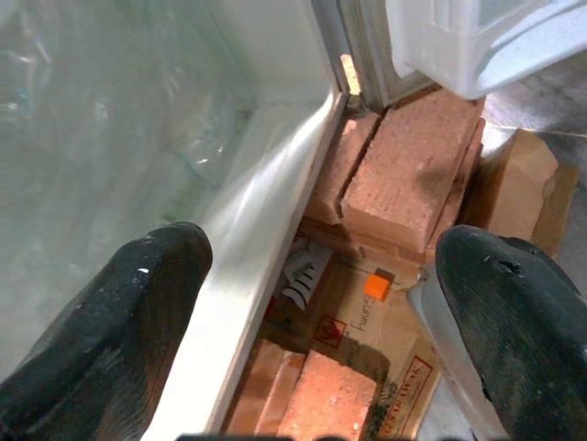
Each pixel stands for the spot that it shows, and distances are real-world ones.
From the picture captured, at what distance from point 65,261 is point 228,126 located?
0.208m

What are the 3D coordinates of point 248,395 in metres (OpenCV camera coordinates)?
(-0.050, 0.177, 0.376)

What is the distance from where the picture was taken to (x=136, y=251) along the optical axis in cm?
7.3

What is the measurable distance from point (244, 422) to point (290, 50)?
1.235ft

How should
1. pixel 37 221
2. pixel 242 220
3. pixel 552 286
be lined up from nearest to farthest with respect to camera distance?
pixel 552 286 → pixel 37 221 → pixel 242 220

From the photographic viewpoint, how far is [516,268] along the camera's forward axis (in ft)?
0.223

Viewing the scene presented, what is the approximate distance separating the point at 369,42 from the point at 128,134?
22.0 cm

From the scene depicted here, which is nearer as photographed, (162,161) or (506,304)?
(506,304)

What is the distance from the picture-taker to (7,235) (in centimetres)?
23.3

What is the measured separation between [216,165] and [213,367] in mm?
198

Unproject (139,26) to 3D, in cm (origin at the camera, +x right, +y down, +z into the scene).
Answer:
(-11.9, -14.8, 27.8)

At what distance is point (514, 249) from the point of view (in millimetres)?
77

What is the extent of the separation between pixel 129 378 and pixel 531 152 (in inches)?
22.92

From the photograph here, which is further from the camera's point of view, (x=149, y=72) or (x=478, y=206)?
(x=478, y=206)

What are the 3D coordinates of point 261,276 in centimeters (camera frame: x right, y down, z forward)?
(-3.2, 5.0, 33.9)

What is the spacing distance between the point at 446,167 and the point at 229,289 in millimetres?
257

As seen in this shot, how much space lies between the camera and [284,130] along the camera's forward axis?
40.3cm

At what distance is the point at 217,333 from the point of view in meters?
0.325

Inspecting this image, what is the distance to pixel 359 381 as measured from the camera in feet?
1.479

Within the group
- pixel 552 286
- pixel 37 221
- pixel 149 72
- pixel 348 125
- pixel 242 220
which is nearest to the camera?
pixel 552 286

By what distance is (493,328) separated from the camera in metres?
0.075

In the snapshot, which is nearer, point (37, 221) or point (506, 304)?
point (506, 304)

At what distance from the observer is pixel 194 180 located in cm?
37.2
